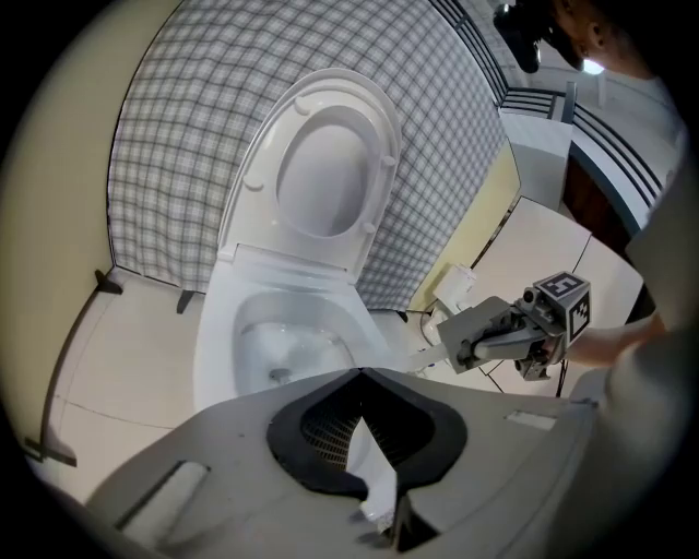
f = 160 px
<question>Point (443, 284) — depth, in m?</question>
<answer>1.207 metres.</answer>
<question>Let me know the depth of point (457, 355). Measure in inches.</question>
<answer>6.6 inches.</answer>
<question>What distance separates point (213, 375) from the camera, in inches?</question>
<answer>5.7 inches.</answer>
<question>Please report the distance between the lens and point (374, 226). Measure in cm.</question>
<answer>44.6 centimetres.</answer>
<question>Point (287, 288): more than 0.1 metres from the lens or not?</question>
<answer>Yes.</answer>
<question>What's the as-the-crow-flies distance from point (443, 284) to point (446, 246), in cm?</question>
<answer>30.2 centimetres.</answer>
